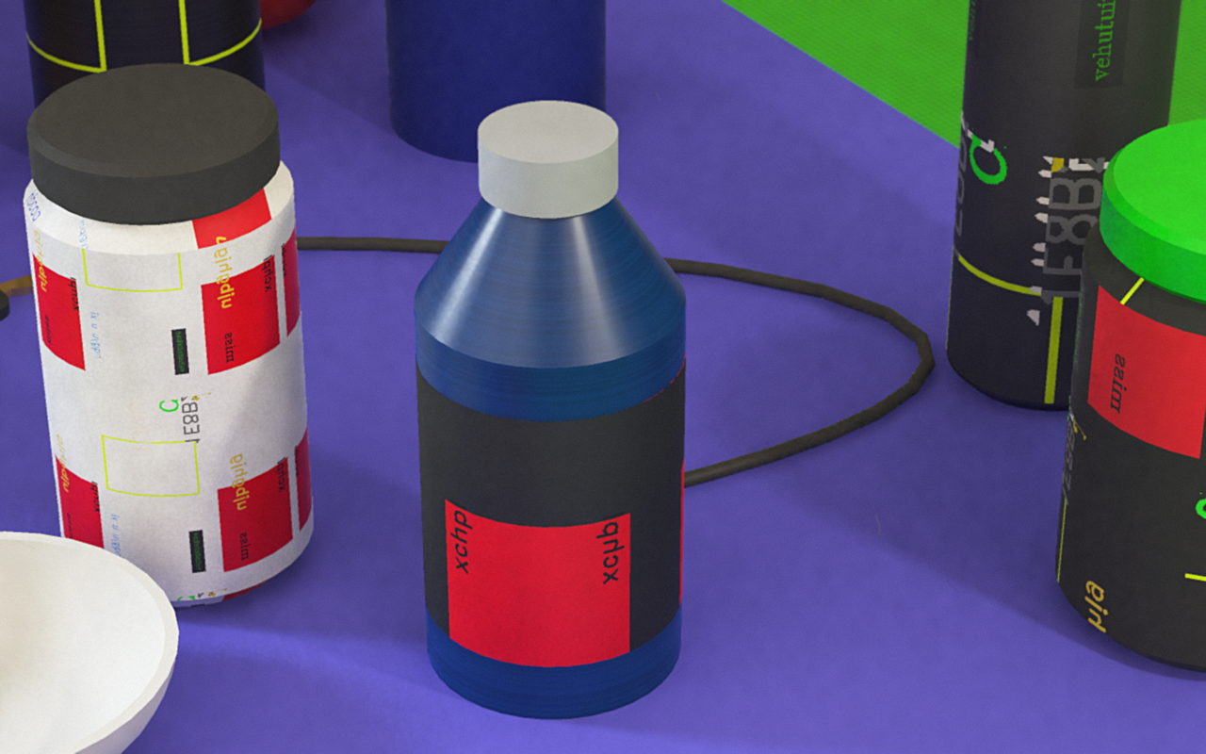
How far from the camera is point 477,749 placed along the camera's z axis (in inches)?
26.63

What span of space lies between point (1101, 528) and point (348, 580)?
0.598 feet

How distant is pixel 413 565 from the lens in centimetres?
73.9

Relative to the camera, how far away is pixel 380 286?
859mm

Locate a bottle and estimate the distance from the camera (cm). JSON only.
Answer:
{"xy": [551, 430], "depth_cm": 64.6}

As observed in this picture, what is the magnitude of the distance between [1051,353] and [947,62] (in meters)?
2.233

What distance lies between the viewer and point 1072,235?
768 mm

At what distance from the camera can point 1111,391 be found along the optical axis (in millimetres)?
675

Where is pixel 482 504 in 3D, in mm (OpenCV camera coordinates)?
(-26, 28, 660)

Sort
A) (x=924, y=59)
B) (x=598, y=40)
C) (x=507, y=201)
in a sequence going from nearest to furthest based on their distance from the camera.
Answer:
(x=507, y=201), (x=598, y=40), (x=924, y=59)

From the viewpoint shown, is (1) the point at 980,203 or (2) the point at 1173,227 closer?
(2) the point at 1173,227

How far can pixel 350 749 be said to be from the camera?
2.219 ft

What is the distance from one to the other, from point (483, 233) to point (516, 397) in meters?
0.036

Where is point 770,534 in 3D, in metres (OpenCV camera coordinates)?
(0.042, 0.039, 0.750)

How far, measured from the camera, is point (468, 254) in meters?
0.647

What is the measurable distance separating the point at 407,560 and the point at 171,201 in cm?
12.3

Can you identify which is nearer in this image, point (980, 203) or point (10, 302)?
point (980, 203)

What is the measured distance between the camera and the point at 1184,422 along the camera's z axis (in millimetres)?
663
